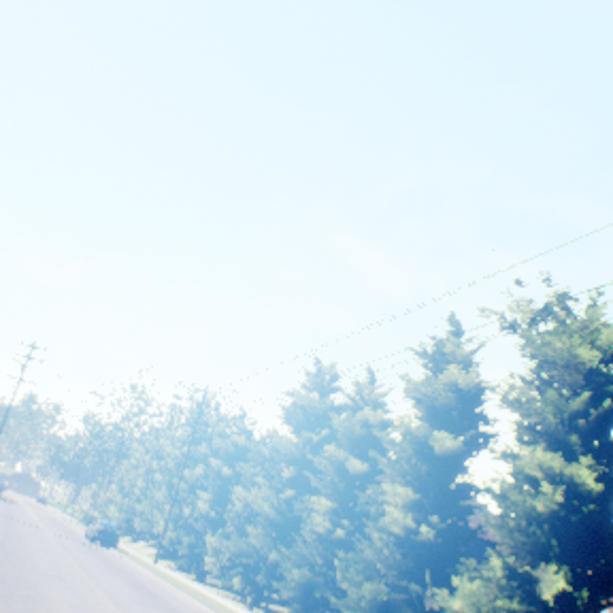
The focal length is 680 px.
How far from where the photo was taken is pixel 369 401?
2973 cm

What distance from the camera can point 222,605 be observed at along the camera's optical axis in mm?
26987

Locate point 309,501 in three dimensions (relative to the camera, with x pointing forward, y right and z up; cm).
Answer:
(2796, -5, -789)

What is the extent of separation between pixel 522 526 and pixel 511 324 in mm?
24230

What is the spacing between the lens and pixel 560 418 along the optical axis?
1868 cm

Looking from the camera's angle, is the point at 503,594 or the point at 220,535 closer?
the point at 503,594

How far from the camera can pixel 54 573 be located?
63.4ft

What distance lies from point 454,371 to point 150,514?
36.5 metres

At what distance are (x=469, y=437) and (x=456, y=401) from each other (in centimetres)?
165

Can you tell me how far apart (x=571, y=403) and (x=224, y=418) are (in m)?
34.1

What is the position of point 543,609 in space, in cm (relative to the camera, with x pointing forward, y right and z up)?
(1736, 540, -717)

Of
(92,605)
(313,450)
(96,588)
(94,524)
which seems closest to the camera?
(92,605)

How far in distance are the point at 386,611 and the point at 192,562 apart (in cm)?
2221

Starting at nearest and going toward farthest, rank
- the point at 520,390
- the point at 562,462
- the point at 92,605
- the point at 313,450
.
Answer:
the point at 92,605 → the point at 562,462 → the point at 313,450 → the point at 520,390

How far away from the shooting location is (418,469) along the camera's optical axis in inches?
911

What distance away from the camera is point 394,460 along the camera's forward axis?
954 inches

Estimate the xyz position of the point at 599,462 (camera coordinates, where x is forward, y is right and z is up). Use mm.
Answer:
(18488, 7049, -3907)

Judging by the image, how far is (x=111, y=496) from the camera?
232 feet

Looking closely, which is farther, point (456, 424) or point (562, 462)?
point (456, 424)

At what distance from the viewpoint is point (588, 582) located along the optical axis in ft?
57.6

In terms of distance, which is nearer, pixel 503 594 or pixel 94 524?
pixel 503 594

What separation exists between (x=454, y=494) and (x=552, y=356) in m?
6.48

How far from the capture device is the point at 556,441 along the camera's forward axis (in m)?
18.5
